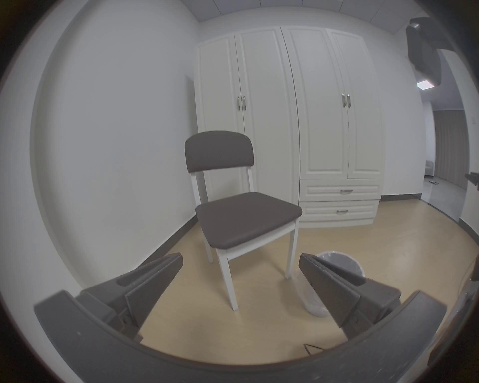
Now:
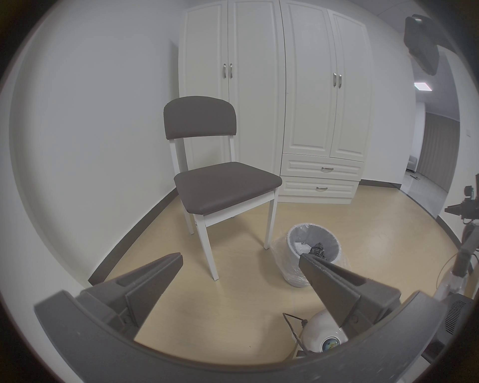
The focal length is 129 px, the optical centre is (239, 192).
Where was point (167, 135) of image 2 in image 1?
[189, 169]
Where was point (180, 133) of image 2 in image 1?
[200, 166]
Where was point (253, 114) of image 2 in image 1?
[268, 143]
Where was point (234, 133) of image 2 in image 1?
[252, 164]
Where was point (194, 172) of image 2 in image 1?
[214, 204]
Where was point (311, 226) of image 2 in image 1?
[333, 254]
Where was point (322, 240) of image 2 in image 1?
[345, 267]
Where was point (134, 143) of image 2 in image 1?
[157, 174]
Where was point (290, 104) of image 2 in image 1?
[303, 131]
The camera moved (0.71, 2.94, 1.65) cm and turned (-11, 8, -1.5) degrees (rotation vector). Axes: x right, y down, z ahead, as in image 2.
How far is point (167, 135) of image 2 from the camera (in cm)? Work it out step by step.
Same point in image 1: (189, 169)
Lens distortion: too large to triangulate
Depth ≈ 52.1 cm
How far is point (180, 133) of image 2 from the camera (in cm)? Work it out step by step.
Same point in image 1: (200, 166)
Lens distortion: too large to triangulate
Depth ≈ 53.3 cm
